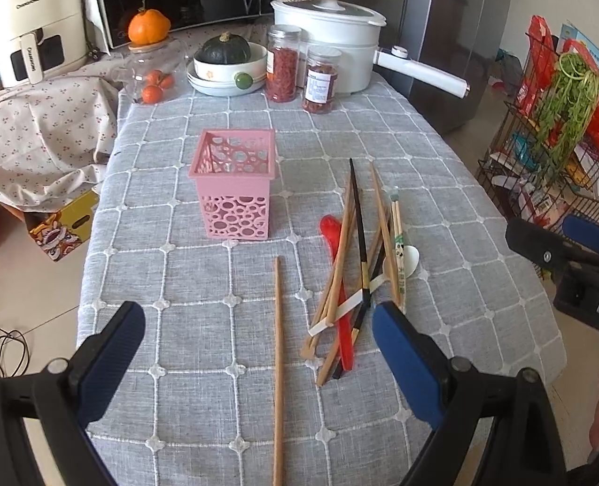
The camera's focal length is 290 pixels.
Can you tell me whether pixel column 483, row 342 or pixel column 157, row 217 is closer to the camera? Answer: I'd say pixel column 483, row 342.
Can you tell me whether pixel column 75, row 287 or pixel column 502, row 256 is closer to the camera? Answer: I'd say pixel column 502, row 256.
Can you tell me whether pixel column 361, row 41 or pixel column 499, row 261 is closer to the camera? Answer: I'd say pixel column 499, row 261.
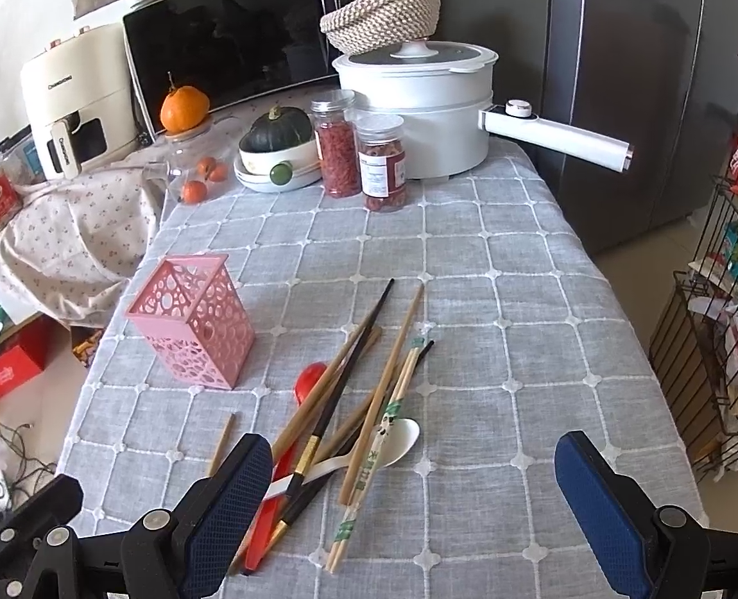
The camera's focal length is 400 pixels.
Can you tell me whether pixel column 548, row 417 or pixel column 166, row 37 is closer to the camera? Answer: I'd say pixel column 548, row 417.
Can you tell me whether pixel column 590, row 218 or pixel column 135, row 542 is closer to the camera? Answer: I'd say pixel column 135, row 542.
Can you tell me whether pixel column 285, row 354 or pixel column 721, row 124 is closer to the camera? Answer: I'd say pixel column 285, row 354.
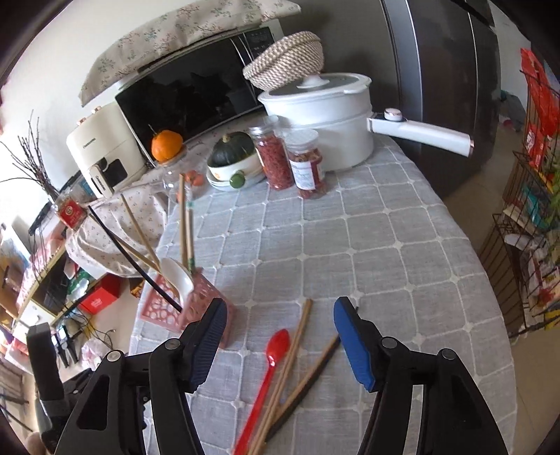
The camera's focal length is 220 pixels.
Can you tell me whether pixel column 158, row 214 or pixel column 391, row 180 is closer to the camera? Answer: I'd say pixel column 391, row 180.
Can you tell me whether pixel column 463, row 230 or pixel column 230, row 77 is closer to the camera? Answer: I'd say pixel column 230, row 77.
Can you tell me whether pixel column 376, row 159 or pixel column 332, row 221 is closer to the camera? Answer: I'd say pixel column 332, row 221.
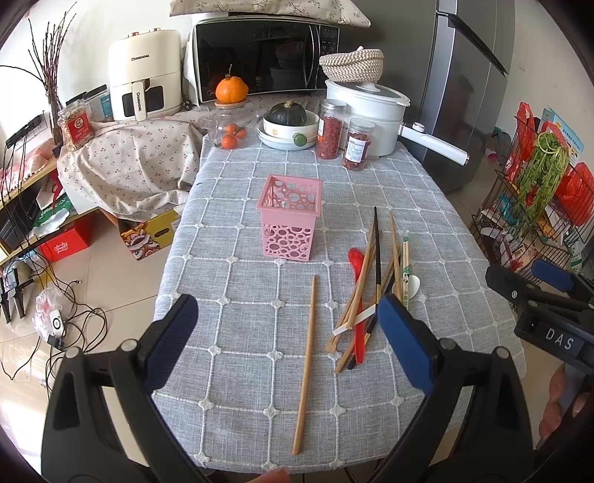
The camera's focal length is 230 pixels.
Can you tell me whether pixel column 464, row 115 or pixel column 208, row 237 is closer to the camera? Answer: I'd say pixel column 208, row 237.
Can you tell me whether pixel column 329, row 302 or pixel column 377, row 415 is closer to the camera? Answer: I'd say pixel column 377, row 415.
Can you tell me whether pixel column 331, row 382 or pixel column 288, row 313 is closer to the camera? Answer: I'd say pixel column 331, row 382.
